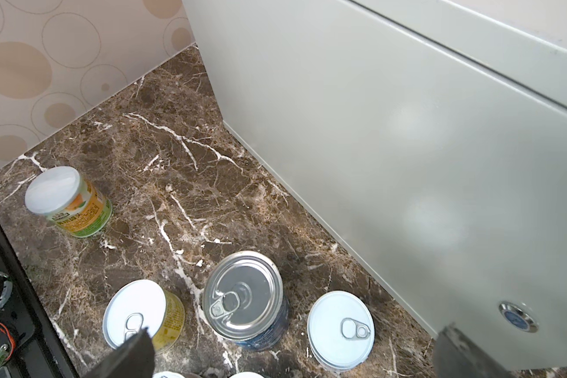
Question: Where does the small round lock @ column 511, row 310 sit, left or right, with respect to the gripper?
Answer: right

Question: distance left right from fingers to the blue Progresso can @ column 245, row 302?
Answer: left 0.05 m

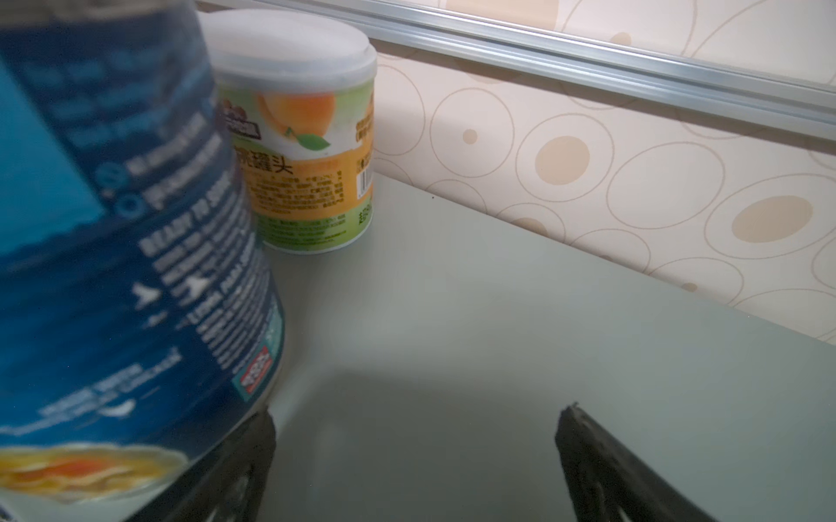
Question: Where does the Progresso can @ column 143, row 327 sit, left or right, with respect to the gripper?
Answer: left

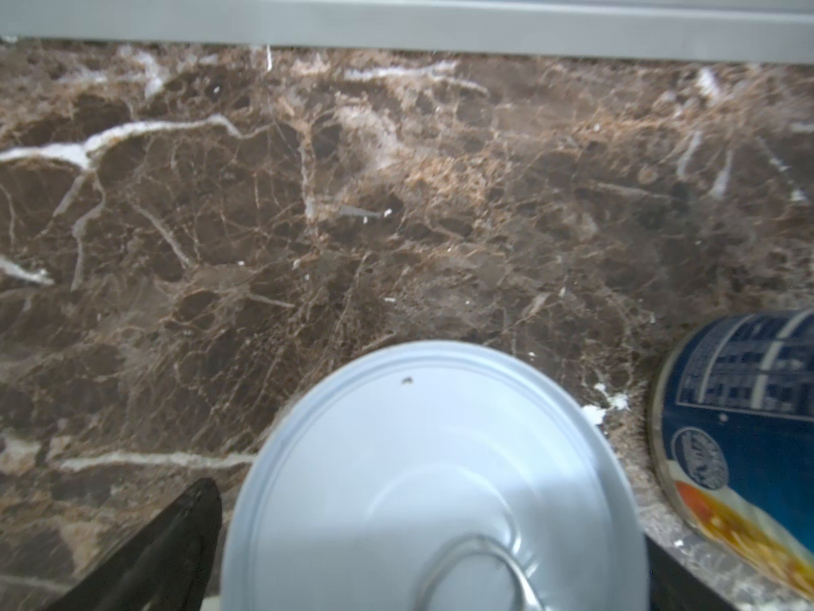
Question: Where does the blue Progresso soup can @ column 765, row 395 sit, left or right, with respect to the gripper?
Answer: right

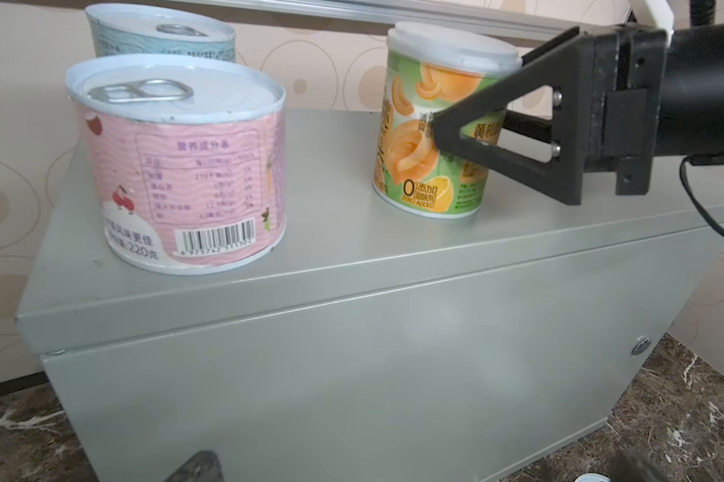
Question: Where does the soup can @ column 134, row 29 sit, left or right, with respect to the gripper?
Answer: left

